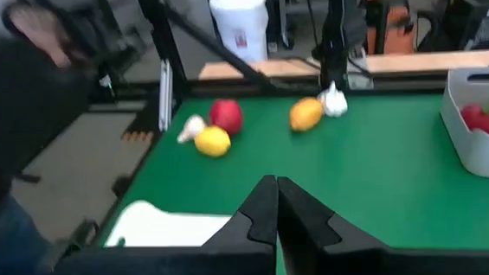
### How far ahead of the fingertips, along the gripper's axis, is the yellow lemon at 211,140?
about 37.7 cm

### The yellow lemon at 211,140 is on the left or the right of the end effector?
left

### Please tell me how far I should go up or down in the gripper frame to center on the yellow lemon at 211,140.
12.5 cm down

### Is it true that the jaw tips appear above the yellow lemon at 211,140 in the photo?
no

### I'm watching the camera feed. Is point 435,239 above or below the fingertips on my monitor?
below

